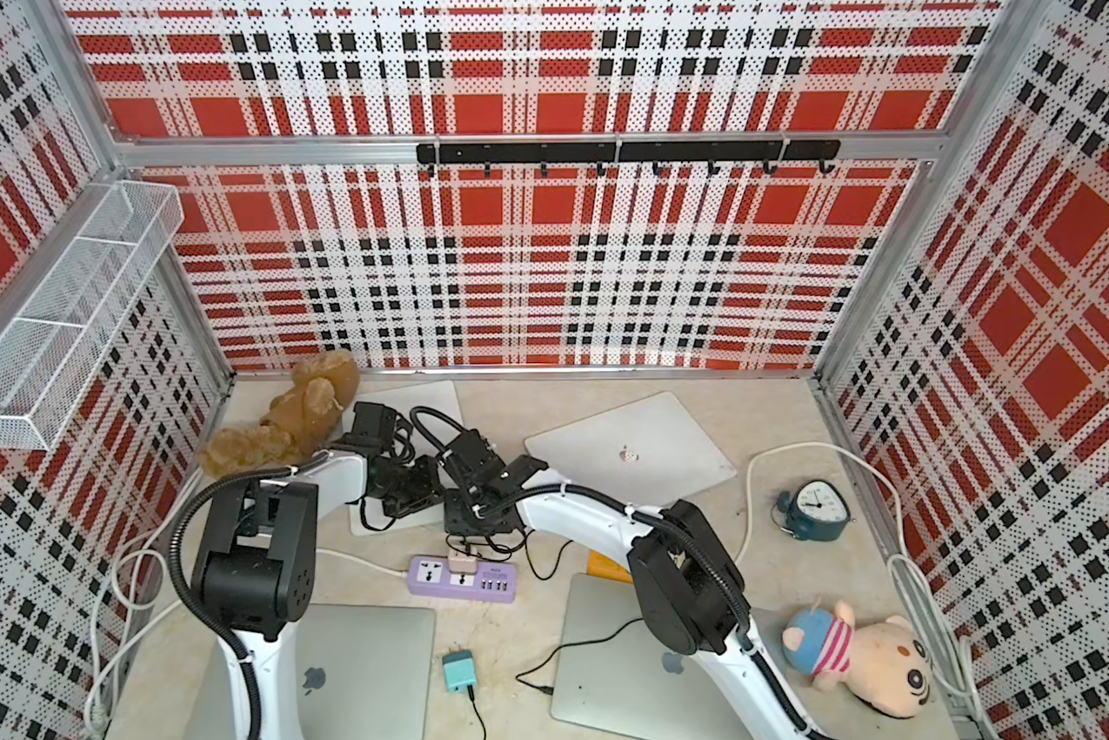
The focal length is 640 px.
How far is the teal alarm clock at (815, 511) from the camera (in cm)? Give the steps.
Edge pixels: (799, 483), (831, 539)
True size ≈ 9.5 cm
Apparent size = √((831 − 799)² + (539 − 483)²) = 64 px
Distance from the camera = focal length × true size ÷ apparent size = 640 × 9.5 ÷ 64 = 95.0 cm
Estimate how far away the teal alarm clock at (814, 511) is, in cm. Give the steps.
Edge pixels: (787, 527), (842, 495)
True size ≈ 10.1 cm
Apparent size = √((842 − 787)² + (527 − 495)²) = 64 px
Distance from the camera = focal length × true size ÷ apparent size = 640 × 10.1 ÷ 64 = 101.0 cm
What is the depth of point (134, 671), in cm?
87.8
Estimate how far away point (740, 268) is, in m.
1.11
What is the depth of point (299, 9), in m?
0.79
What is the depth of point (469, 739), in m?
0.82
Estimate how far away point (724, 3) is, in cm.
78.7
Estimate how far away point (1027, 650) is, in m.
0.82
